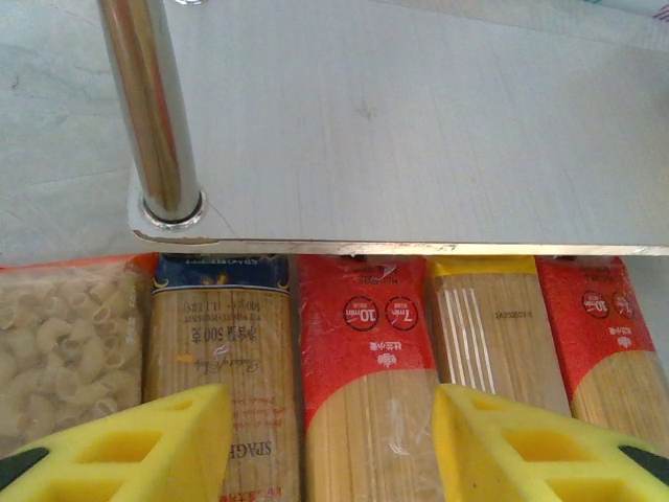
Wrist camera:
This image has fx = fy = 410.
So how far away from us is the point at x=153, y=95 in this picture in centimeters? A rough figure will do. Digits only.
14

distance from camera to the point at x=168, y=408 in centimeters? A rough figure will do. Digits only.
8

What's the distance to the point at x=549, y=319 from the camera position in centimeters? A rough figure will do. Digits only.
28

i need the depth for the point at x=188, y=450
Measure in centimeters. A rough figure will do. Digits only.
7

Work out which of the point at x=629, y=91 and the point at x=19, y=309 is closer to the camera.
point at x=19, y=309

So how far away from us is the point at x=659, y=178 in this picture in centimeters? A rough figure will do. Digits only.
29

